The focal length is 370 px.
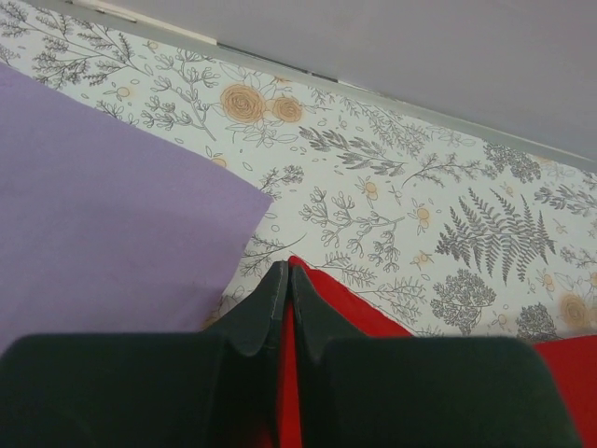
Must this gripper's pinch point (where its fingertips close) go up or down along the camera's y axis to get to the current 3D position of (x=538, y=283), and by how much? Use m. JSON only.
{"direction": "down", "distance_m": 0.038}

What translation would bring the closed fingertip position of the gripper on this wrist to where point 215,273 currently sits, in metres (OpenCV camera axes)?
(-0.050, 0.013, 0.098)

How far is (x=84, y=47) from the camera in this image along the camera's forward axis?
291mm

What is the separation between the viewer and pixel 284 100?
13.23 inches

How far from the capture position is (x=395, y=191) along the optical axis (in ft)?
1.13

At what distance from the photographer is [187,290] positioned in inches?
9.36

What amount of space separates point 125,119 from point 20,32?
0.10m

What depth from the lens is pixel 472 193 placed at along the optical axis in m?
0.37

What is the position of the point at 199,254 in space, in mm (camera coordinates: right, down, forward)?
(-63, 18, 249)

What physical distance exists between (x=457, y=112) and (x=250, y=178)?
26.7 centimetres

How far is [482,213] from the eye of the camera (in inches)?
14.57

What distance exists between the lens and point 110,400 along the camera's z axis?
0.096ft

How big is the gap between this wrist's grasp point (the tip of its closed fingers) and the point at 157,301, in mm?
120

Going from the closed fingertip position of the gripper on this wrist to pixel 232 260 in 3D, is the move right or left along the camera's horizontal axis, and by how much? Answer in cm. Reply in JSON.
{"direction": "left", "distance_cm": 3.9}

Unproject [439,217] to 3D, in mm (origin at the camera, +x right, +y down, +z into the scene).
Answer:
(143, -9, 350)

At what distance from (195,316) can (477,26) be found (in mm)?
334

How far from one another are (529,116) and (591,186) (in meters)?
0.12

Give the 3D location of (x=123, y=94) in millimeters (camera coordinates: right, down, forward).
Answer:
(-133, -105, 288)

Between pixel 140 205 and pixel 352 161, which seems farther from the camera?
pixel 352 161

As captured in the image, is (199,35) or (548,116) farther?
(548,116)

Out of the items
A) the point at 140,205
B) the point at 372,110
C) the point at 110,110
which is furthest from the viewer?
the point at 372,110

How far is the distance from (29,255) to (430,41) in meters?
0.36

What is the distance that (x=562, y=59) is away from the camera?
1.122 feet

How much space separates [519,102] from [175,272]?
15.66 inches

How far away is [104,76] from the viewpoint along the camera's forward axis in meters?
0.29

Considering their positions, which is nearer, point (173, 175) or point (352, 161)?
point (173, 175)

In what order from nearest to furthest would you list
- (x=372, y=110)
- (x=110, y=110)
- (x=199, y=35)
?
(x=110, y=110) < (x=199, y=35) < (x=372, y=110)
